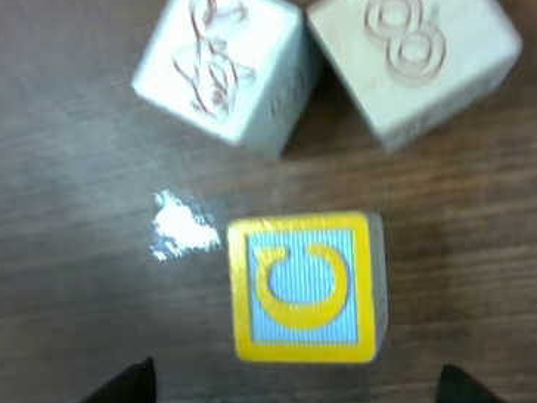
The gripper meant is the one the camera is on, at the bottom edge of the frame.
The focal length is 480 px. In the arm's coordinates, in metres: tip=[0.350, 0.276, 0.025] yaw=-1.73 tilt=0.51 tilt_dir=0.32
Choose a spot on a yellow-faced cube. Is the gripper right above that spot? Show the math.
Yellow-faced cube: at (307, 259)
Going straight down, the gripper lands at: (325, 348)
Error right in the picture ≈ 0.003 m
Error up in the picture ≈ 0.026 m
Picture right, in the arm's axes = (cos(yaw), sin(yaw)) = (cos(-1.73), sin(-1.73)) = (-0.159, -0.987)
Picture up, in the arm's axes = (-sin(yaw), cos(yaw)) = (0.987, -0.159)
Move = error right * picture right + error up * picture up = 0.003 * (-0.159, -0.987) + 0.026 * (0.987, -0.159) = (0.025, -0.007) m
Target = tip + move = (0.350, 0.276) + (0.025, -0.007) = (0.375, 0.269) m
Length of the move = sqrt(0.025^2 + (-0.007)^2) = 0.026 m
Lined up (within 0.02 m)? 0.026 >= 0.02, so no
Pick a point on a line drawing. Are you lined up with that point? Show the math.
Line drawing: at (213, 73)
Going straight down, the gripper lands at: (325, 348)
Error right in the picture ≈ -0.017 m
Error up in the picture ≈ 0.064 m
Picture right, in the arm's axes = (cos(yaw), sin(yaw)) = (cos(-1.73), sin(-1.73)) = (-0.159, -0.987)
Picture up, in the arm's axes = (-sin(yaw), cos(yaw)) = (0.987, -0.159)
Move = error right * picture right + error up * picture up = -0.017 * (-0.159, -0.987) + 0.064 * (0.987, -0.159) = (0.066, 0.007) m
Target = tip + move = (0.350, 0.276) + (0.066, 0.007) = (0.416, 0.283) m
Length of the move = sqrt(0.066^2 + 0.007^2) = 0.066 m
Lined up (within 0.02 m)? 0.066 >= 0.02, so no
